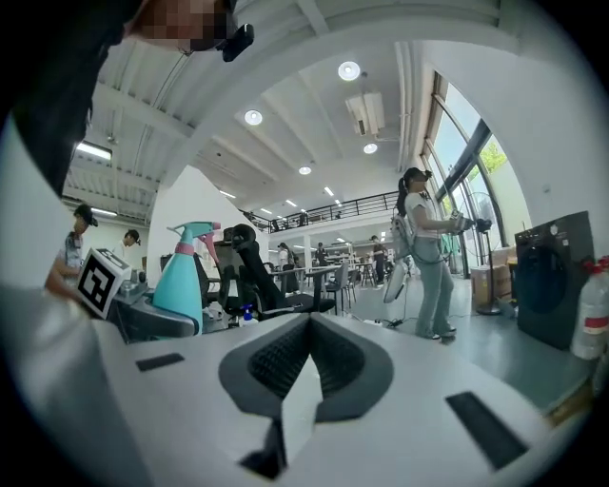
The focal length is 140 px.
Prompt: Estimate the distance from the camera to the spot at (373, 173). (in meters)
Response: 5.79 m

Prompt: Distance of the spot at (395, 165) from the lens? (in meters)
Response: 5.39 m

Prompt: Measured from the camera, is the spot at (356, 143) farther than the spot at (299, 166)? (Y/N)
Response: N

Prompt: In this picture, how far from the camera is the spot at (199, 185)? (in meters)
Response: 3.20 m

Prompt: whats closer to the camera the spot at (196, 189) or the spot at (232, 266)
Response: the spot at (232, 266)

